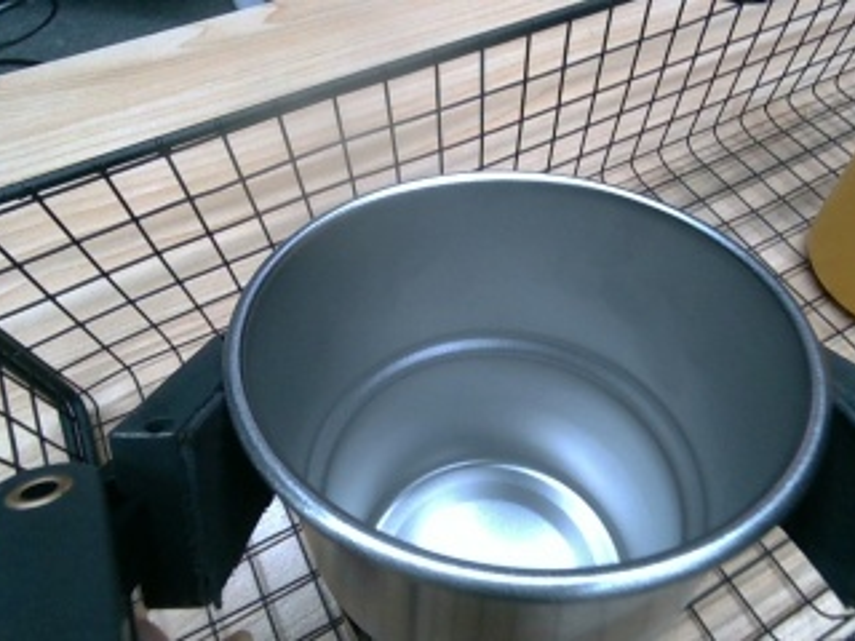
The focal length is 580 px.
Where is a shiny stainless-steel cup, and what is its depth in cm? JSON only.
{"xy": [527, 388], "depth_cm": 12.7}
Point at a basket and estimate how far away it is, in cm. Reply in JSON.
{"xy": [688, 140], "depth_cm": 22.4}
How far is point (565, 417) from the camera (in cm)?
12.7
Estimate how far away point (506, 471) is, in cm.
13.9
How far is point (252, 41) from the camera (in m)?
0.26
